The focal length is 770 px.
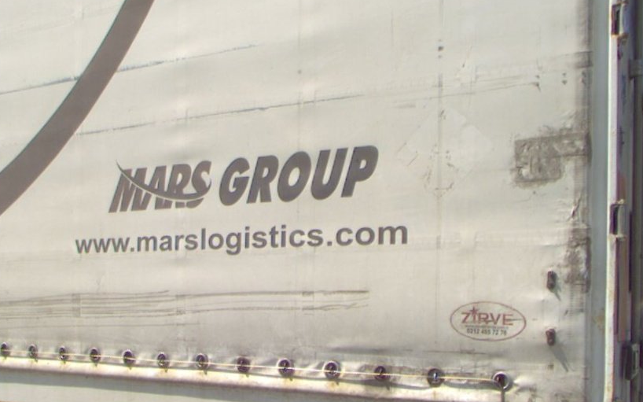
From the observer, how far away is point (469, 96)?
2.79 m

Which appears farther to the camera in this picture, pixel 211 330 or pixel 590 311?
pixel 211 330

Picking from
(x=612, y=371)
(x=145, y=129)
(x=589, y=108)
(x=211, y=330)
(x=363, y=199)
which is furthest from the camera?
(x=145, y=129)

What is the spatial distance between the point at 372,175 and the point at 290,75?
534 millimetres

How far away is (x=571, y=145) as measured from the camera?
264 cm

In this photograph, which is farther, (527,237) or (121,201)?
(121,201)

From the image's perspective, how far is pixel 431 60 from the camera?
2.85m

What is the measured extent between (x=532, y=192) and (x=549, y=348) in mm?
492

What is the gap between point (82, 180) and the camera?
11.4 feet

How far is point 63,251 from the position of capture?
138 inches

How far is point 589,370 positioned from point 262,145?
56.3 inches

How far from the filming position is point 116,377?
3.29 m

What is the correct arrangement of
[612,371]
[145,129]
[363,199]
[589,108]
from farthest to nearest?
[145,129] > [363,199] > [589,108] > [612,371]

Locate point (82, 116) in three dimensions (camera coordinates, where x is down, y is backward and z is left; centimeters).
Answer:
(-38, -354, 111)

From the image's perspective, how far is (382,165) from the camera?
2829 mm

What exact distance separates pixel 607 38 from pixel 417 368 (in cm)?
118

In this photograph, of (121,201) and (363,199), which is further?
(121,201)

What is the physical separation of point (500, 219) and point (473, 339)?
0.40m

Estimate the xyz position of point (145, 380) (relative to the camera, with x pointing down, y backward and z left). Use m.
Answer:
(0.74, -3.22, 0.76)

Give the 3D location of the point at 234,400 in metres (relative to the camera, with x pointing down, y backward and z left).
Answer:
(0.76, -3.02, 0.34)

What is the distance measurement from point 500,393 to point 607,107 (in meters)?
0.94

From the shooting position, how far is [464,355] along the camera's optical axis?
2.66 m

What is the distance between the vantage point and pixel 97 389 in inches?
132
